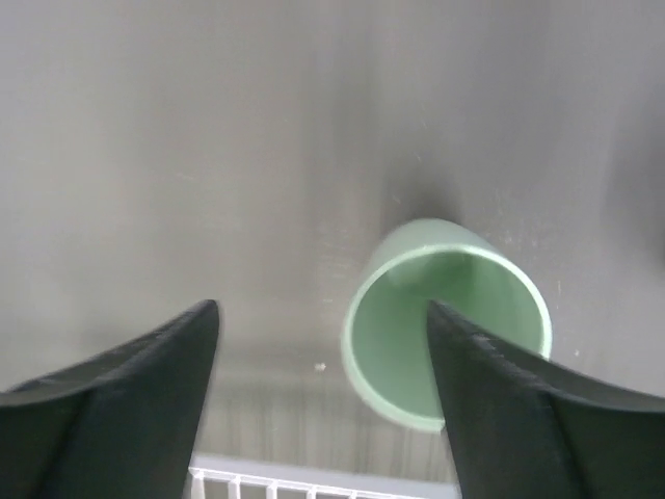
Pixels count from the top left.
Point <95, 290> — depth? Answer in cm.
Roughly 29.0 cm.
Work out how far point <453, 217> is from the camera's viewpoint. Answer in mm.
Roughly 241 mm.
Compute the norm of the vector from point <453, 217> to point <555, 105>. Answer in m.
Roughly 0.079 m.
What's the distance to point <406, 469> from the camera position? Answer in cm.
Roughly 30.0 cm.
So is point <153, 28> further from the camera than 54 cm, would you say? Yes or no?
No.
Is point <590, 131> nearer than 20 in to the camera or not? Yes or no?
Yes.
